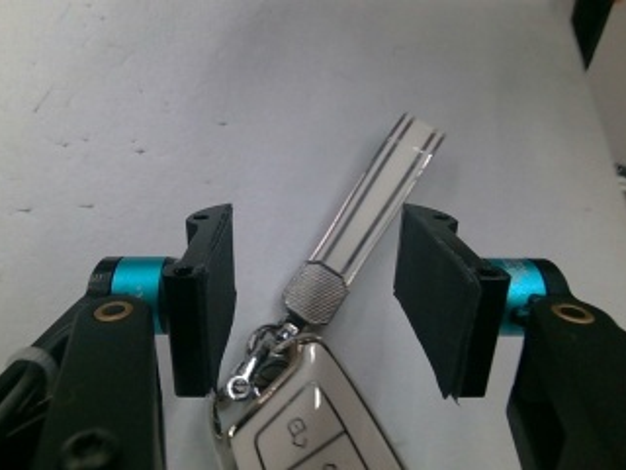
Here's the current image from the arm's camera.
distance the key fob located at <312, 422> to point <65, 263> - 8.7 cm
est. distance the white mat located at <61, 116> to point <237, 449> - 13.2 cm
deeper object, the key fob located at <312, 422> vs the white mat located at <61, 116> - the white mat
